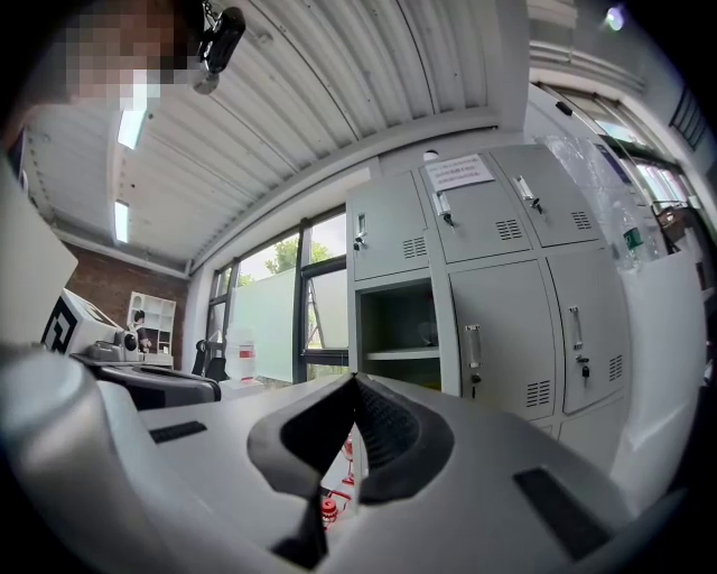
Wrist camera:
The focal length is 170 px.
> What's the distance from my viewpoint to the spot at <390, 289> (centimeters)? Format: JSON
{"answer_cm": 54.1}
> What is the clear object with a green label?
It is a plastic bottle.
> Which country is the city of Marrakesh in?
Marrakesh is in Morocco.
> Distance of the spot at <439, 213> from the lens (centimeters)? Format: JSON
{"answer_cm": 48.2}
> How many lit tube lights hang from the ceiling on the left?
Two.
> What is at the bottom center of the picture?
A gripper with black fingertips.
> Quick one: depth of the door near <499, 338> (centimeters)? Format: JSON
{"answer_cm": 33.6}
